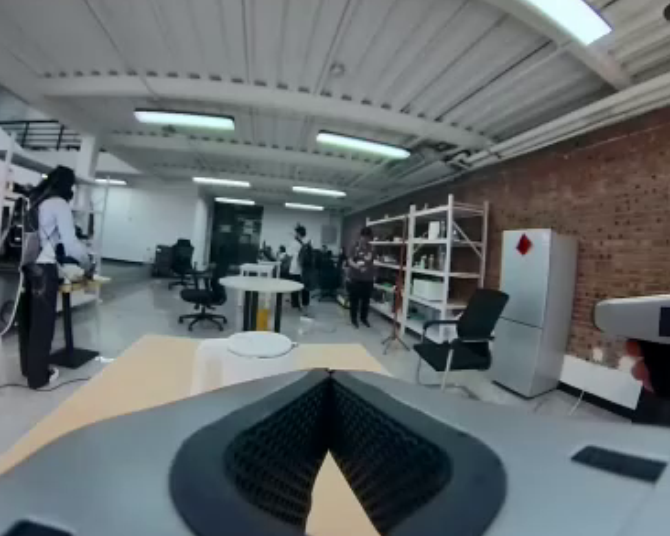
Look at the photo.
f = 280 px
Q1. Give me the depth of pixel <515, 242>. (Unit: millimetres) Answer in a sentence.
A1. Looking through the camera, pixel <515, 242> is about 2348 mm away.

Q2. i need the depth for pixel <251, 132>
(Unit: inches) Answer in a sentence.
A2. Pixel <251, 132> has a depth from the camera of 149.3 in.

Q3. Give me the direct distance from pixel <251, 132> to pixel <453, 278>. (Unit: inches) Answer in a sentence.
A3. The real-world distance between pixel <251, 132> and pixel <453, 278> is approximately 148.6 in.

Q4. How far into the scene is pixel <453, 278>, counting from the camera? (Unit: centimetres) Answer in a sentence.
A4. Along the camera's viewing axis, pixel <453, 278> is 396.7 cm out.

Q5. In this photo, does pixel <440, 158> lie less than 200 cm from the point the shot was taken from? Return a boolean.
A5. False

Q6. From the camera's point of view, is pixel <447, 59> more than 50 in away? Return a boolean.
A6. True

